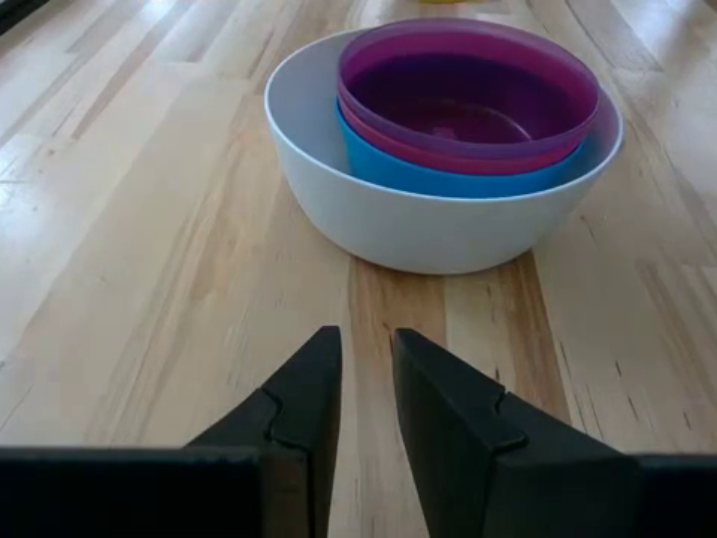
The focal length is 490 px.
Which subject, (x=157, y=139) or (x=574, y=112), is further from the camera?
(x=157, y=139)

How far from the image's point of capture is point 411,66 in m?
0.278

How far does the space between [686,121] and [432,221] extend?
25.4cm

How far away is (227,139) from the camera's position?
0.301 meters

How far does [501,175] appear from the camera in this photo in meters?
0.197

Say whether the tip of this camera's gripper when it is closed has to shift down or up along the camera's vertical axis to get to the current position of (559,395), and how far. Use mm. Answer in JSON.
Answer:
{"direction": "down", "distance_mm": 28}

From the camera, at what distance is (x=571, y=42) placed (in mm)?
416

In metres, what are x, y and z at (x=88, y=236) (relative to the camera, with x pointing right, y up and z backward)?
(-0.138, 0.016, -0.237)

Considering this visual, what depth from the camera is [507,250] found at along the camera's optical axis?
0.207m

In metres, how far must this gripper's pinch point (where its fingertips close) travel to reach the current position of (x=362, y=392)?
0.080

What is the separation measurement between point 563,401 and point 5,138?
0.349 meters

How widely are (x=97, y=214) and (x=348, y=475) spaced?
0.189m

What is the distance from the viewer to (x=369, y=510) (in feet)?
0.514

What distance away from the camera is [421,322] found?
0.210m

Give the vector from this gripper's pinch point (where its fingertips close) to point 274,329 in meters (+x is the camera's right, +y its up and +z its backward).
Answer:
(-0.039, -0.006, -0.094)

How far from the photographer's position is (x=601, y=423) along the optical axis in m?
0.182

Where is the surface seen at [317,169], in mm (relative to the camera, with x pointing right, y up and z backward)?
(-16, 38, -187)

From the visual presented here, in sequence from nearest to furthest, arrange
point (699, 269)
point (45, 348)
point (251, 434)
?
point (251, 434) < point (45, 348) < point (699, 269)

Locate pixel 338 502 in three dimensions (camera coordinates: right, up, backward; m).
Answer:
(-0.007, -0.077, -0.157)

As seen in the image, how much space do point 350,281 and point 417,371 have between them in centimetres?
14.0

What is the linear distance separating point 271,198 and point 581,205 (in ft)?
0.552

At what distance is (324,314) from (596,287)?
12.6 centimetres

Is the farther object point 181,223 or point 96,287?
point 181,223

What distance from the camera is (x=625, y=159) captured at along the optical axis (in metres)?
0.301

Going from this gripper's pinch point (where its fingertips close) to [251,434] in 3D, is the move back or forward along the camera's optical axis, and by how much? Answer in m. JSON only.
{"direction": "back", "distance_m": 0.050}

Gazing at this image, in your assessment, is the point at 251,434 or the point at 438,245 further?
the point at 438,245

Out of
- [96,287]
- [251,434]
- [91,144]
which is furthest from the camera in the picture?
[91,144]
